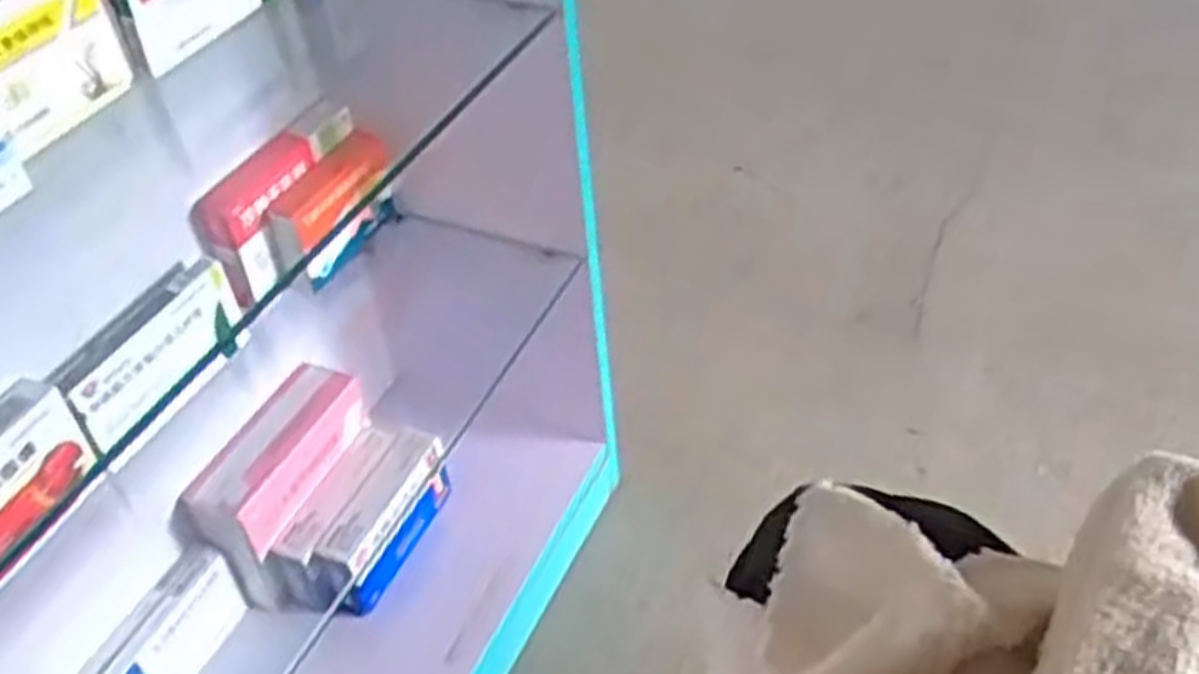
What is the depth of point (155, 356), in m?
0.79
